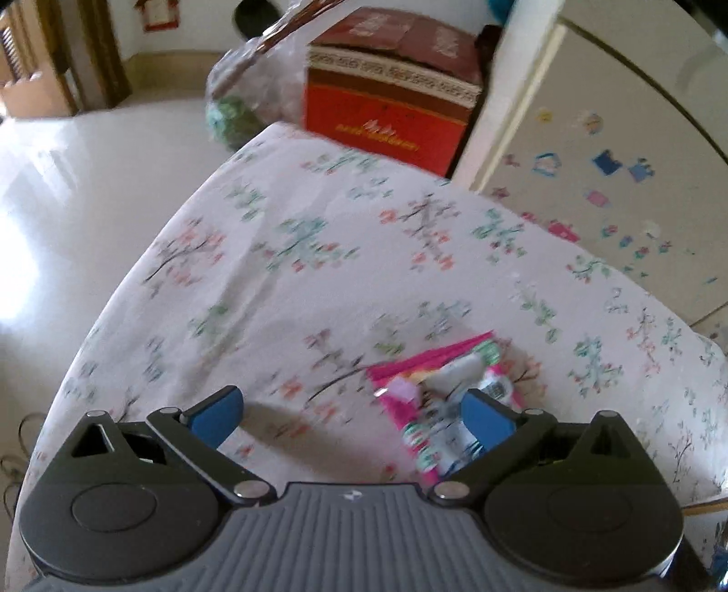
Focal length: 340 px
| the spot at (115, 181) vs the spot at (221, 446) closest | the spot at (221, 446) |
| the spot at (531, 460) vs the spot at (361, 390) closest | the spot at (531, 460) |
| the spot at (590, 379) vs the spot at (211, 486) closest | the spot at (211, 486) |
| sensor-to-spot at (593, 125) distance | 0.139 m |
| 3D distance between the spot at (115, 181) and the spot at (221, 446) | 0.698 m |
